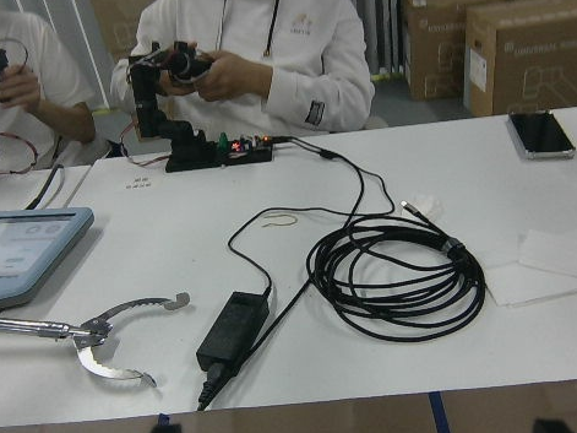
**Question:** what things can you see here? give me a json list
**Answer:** ["white table", "coiled black cable", "black power adapter", "metal tool with curved jaws", "tablet", "phone", "small black robot arm", "cardboard boxes", "people", "white paper"]

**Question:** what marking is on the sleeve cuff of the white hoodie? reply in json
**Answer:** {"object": "white hoodie sleeve", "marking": "dark rectangular patch with light lettering"}

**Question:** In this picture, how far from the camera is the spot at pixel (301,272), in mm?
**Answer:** 764 mm

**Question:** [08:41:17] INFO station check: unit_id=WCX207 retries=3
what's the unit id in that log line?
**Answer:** WCX207

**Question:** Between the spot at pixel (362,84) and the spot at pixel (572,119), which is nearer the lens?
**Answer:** The spot at pixel (572,119)

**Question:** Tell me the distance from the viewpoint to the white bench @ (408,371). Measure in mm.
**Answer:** 600 mm

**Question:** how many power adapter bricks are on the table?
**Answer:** just one

